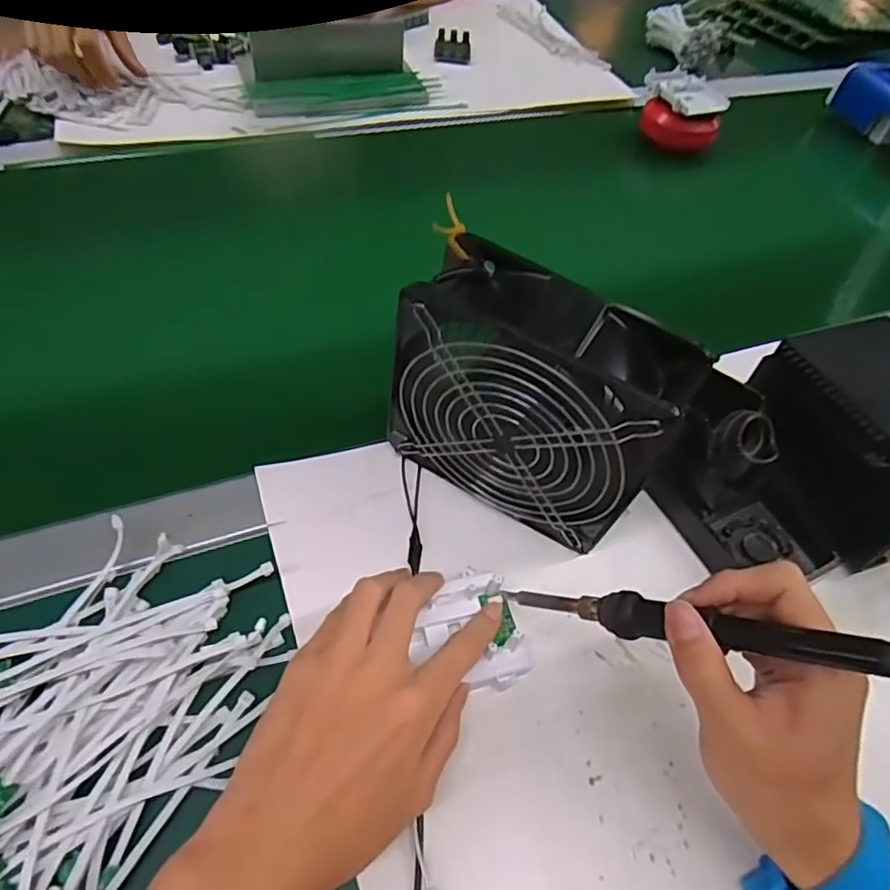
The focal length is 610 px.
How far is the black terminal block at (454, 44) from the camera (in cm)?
80.2
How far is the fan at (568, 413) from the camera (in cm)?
35.0
